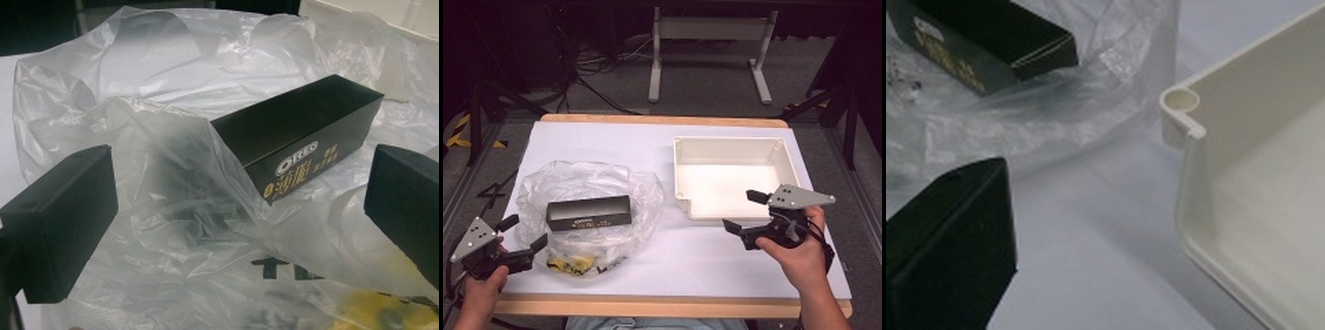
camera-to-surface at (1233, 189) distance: 29.2 cm
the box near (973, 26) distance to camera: 34.2 cm
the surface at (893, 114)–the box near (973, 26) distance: 9.4 cm
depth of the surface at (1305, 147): 30.8 cm
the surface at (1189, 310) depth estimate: 24.7 cm
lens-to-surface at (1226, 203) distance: 28.6 cm
